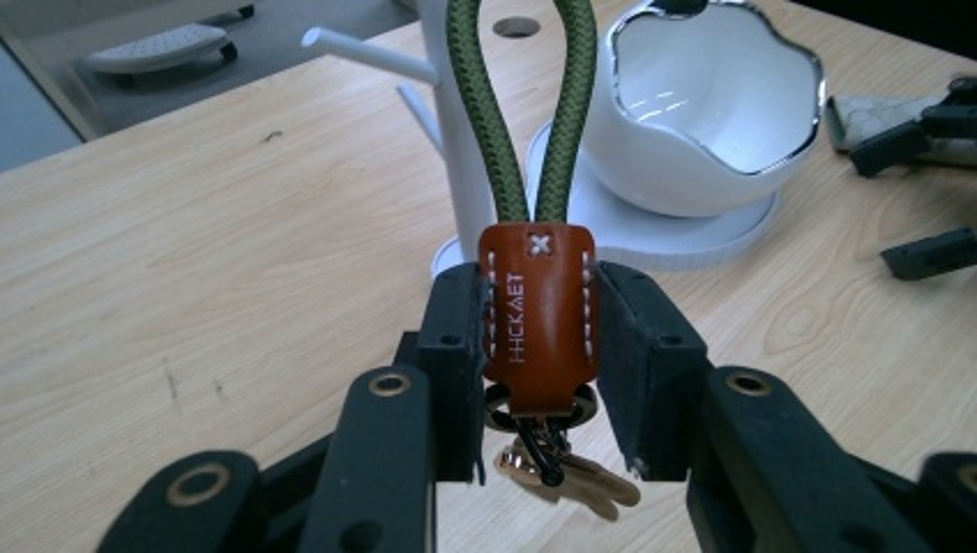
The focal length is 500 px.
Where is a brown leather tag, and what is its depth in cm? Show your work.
Location: (538, 259)
Opposite edges: (535, 225), (545, 416)
Span in the image = sqrt((545 - 535)^2 + (416 - 225)^2) = 191 px
True span ≈ 3.5 cm
Depth = focal length * true span / span in the image = 500 * 3.5 / 191 = 9.2 cm
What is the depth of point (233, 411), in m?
0.25
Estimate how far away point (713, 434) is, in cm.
6.8
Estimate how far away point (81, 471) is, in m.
0.23
